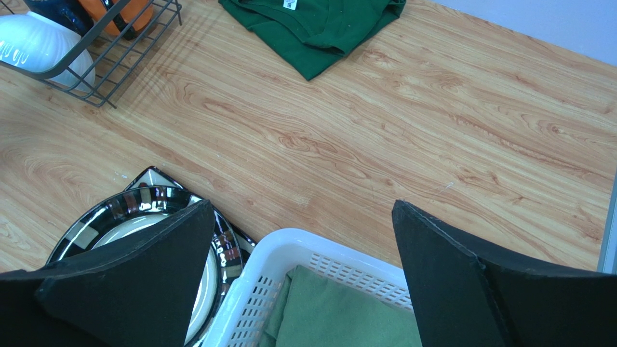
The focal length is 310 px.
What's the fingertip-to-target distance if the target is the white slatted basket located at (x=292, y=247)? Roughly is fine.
6 inches

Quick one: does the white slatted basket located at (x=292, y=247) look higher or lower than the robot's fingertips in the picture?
lower

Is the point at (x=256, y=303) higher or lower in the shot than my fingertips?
lower

